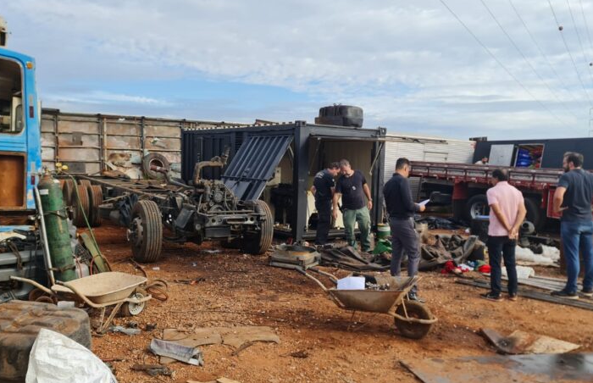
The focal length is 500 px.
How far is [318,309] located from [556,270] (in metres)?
4.75

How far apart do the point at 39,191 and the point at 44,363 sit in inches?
106

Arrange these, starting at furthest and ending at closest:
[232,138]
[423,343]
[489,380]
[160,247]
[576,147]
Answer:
[576,147] > [232,138] > [160,247] > [423,343] > [489,380]

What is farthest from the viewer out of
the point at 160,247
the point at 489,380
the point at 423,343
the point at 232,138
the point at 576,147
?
the point at 576,147

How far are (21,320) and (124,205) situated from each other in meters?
6.85

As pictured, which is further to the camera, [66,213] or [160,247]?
[160,247]

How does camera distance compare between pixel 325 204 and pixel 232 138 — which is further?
pixel 232 138

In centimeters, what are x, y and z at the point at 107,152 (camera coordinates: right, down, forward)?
(-696, -145, 1853)

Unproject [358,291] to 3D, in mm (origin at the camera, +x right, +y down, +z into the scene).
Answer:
(606, 975, 4874)

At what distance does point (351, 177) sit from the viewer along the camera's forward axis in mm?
8948

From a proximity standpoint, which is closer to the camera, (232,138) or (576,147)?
(232,138)

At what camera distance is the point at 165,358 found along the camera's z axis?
4.34 metres

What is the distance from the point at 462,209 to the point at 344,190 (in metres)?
6.56

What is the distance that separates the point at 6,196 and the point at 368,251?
608 cm

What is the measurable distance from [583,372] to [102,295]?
426 cm

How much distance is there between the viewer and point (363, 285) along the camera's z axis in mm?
5151

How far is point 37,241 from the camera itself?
17.4 ft

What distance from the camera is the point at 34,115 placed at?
5704 mm

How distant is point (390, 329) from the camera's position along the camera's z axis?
5322 millimetres

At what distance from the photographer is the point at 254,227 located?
877 centimetres

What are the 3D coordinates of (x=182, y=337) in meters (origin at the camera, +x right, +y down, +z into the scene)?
(-1.10, 1.41, 4.85)

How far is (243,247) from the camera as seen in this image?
9255mm

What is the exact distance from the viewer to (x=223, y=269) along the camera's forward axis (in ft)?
26.4
